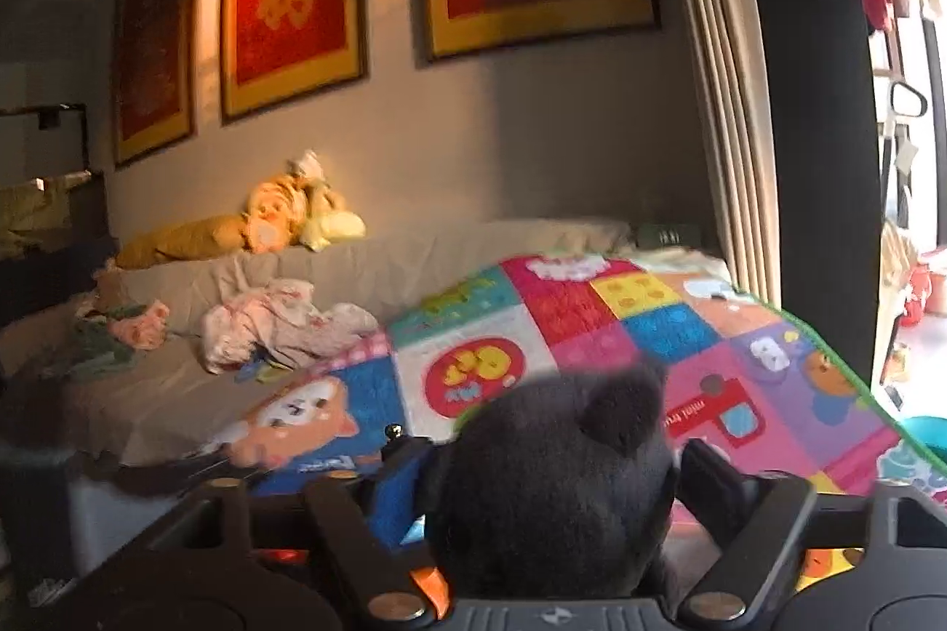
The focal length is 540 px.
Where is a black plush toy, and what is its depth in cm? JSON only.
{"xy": [556, 482], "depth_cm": 10.8}
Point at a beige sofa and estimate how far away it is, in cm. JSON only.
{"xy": [294, 279], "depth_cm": 150.1}
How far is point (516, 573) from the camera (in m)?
0.101
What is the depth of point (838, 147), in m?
1.045
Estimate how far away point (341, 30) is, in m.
1.534
